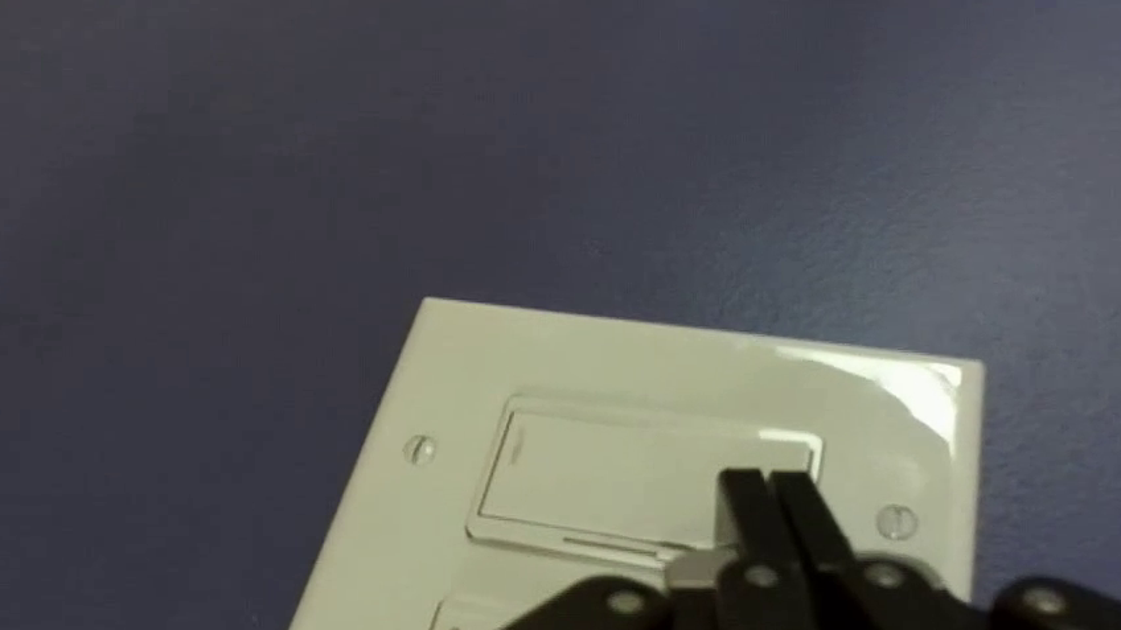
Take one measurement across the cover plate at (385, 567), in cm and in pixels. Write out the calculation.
Actual size ≈ 13.8 cm
Edges: (319, 553), (982, 369)
Size in the image = sqrt((982 - 319)^2 + (553 - 369)^2) = 688 px
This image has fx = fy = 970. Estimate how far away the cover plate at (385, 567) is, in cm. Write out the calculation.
Distance = focal length * actual size / size in the image = 970 * 13.8 / 688 = 19.5 cm
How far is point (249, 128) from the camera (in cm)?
27.4
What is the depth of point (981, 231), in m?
0.214
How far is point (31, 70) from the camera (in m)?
0.308
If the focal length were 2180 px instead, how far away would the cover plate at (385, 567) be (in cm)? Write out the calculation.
Distance = focal length * actual size / size in the image = 2180 * 13.8 / 688 = 43.7 cm
